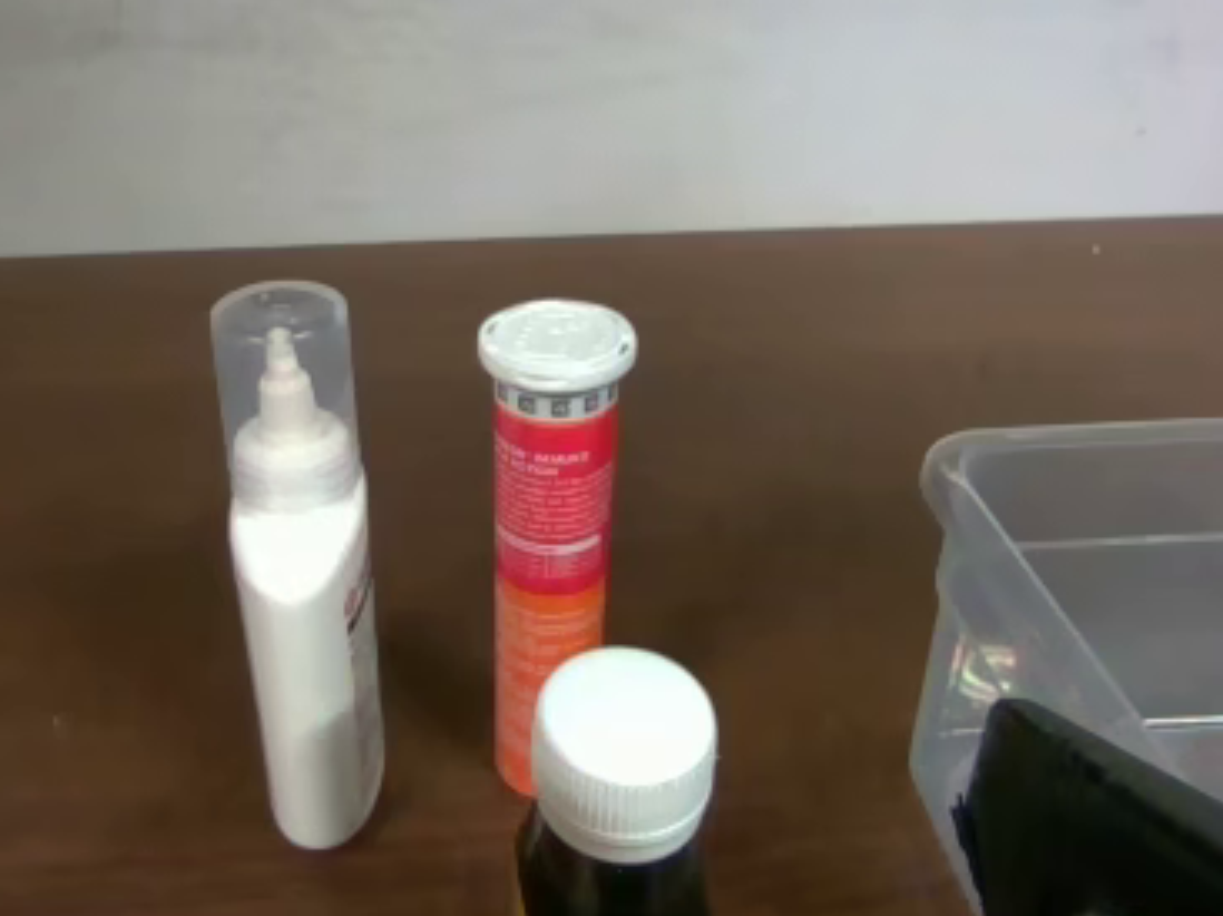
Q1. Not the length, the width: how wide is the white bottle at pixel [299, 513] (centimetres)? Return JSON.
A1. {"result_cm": 2.9}

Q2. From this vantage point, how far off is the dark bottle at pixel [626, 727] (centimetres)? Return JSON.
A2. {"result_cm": 17.5}

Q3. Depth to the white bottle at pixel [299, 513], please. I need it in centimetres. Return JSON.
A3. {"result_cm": 24.4}

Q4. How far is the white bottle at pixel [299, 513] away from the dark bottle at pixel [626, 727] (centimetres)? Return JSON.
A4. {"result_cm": 9.6}

